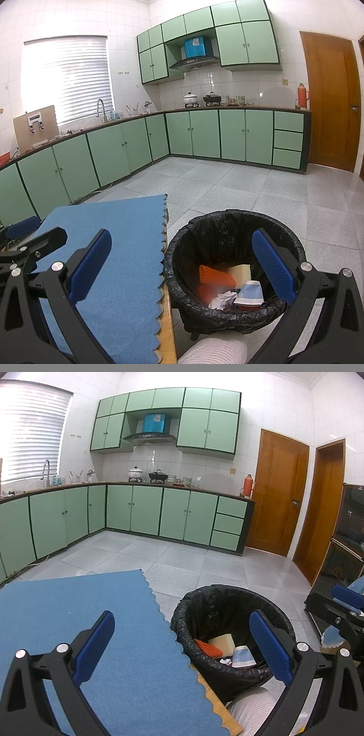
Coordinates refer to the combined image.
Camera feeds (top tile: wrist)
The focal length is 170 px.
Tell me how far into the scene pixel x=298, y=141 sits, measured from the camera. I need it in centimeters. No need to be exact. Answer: 159 cm
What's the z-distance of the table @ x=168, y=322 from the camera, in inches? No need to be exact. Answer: 10 in
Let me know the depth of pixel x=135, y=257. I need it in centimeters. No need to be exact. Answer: 39 cm
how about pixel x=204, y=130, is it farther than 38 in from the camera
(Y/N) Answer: Y
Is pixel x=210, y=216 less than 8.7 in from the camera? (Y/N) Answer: N
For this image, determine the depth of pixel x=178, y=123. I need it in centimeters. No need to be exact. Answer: 250 cm
